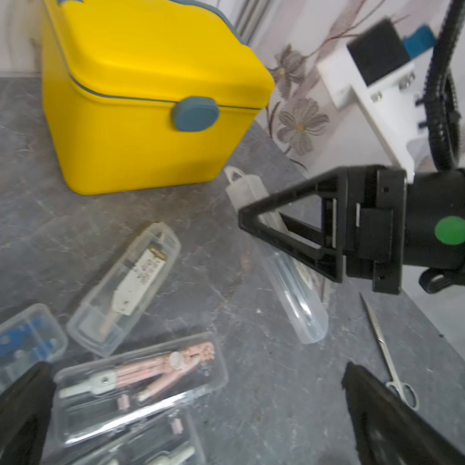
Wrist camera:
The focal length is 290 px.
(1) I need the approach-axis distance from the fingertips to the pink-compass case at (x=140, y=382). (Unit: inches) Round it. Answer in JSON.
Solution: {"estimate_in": 3}
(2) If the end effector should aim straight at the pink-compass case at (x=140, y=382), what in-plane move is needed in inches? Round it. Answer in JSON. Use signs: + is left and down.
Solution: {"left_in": 2, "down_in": 5}
